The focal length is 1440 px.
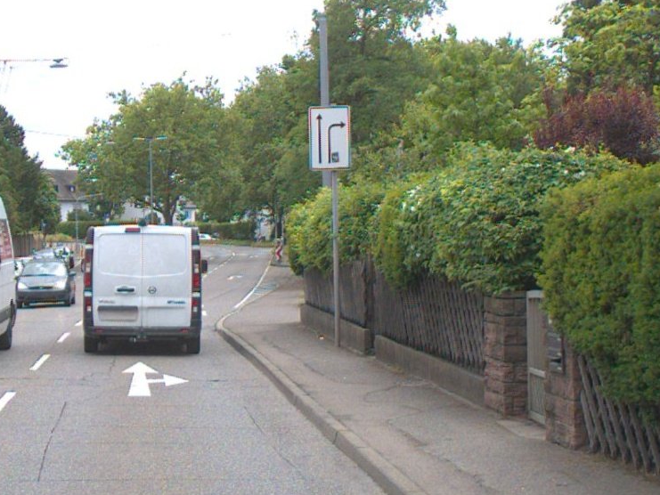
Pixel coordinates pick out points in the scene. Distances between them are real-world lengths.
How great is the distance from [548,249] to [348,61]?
49.7m

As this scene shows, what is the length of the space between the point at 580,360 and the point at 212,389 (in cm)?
676

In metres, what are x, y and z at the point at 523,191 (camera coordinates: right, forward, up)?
(1.62, 12.40, 0.45)

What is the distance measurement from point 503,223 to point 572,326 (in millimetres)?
2552

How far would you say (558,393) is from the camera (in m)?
10.8

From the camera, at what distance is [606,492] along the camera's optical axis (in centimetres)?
844

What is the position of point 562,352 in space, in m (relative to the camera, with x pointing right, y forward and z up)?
(1.67, 10.62, -0.72)

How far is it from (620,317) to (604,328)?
10.6 inches

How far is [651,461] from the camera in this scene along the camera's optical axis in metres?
9.23

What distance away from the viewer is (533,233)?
1228cm

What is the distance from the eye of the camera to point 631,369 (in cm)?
892

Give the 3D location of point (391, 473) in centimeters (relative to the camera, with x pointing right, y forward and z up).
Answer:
(39, 945, -140)

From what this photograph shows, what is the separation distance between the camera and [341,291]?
75.1 feet

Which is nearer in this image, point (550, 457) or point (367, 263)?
point (550, 457)

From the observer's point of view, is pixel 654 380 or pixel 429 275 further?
pixel 429 275

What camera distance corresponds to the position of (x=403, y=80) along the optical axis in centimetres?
5881

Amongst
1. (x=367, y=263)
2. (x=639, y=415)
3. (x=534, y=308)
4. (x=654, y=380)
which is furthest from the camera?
(x=367, y=263)

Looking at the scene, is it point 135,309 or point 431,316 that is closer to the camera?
point 431,316

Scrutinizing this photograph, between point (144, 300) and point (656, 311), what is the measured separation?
45.7 ft

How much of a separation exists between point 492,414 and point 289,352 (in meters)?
7.90

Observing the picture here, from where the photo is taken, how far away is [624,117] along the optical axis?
2429 centimetres

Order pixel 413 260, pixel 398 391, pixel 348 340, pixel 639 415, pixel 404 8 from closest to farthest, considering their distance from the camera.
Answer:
1. pixel 639 415
2. pixel 398 391
3. pixel 413 260
4. pixel 348 340
5. pixel 404 8

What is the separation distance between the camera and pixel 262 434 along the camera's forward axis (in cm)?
1218
